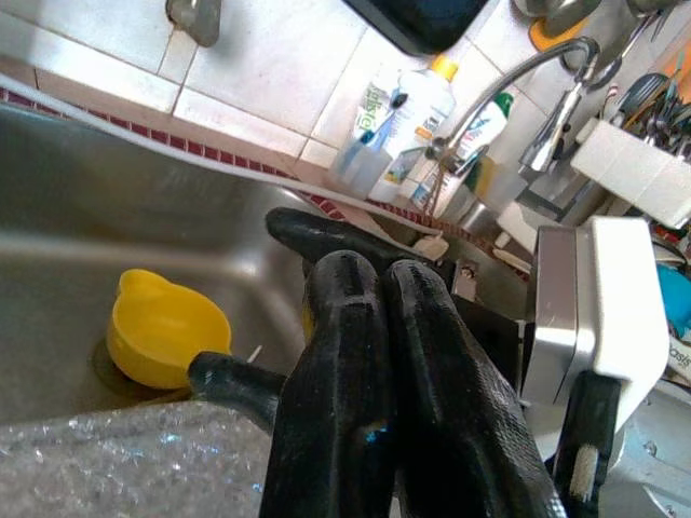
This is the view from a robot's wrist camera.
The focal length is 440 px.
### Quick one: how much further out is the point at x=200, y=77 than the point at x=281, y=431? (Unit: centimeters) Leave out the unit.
43.6

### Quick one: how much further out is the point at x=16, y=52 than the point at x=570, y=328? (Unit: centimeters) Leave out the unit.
28.8

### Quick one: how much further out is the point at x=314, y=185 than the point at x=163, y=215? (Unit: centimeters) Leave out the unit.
10.5

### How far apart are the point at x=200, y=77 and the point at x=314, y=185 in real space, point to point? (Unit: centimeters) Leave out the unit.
18.8

